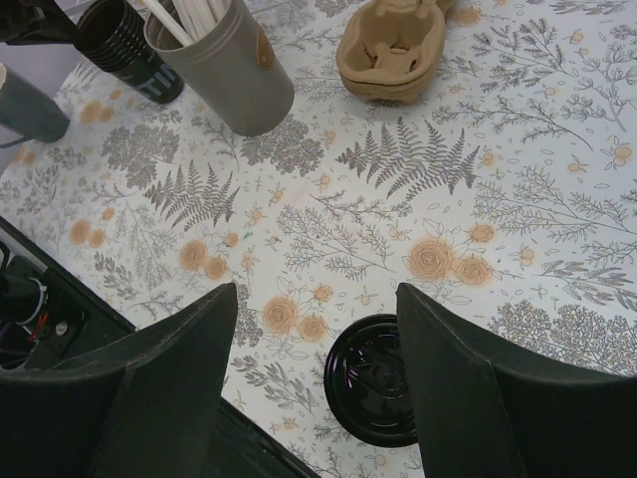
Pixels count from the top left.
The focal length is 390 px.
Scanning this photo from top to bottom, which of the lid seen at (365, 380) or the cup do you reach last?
the lid
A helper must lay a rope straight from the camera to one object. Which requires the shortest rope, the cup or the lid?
the lid
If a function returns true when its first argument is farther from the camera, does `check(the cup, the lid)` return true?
yes
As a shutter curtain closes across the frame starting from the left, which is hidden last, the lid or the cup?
the lid
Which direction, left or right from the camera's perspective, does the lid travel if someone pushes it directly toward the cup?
left
